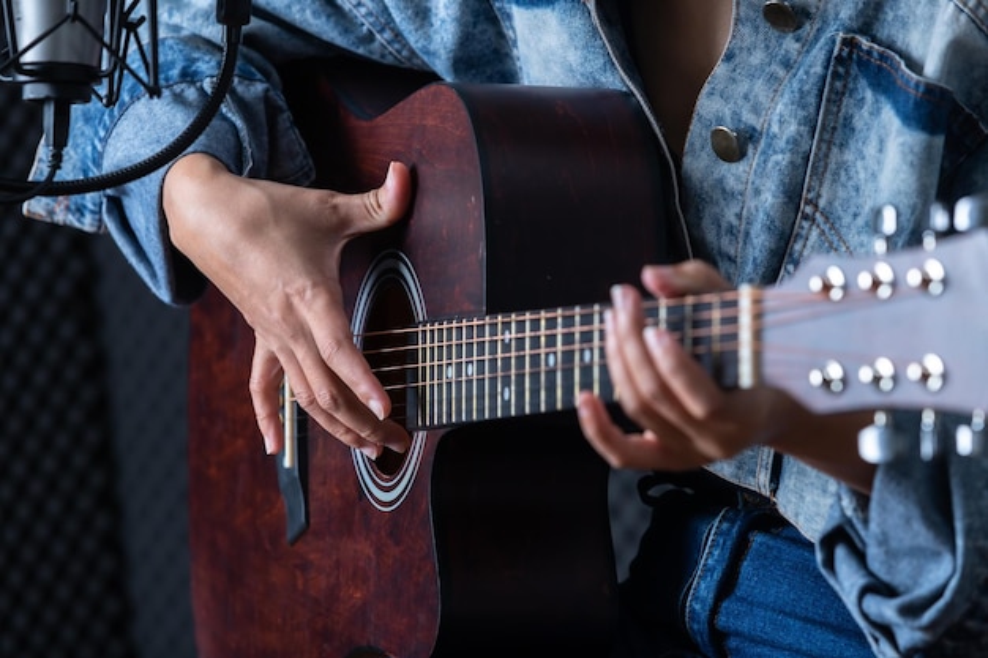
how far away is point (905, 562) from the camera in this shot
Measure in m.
approx. 1.45 meters

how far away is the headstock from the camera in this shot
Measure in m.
approx. 1.30 meters

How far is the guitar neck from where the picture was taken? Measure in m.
approx. 1.51 meters

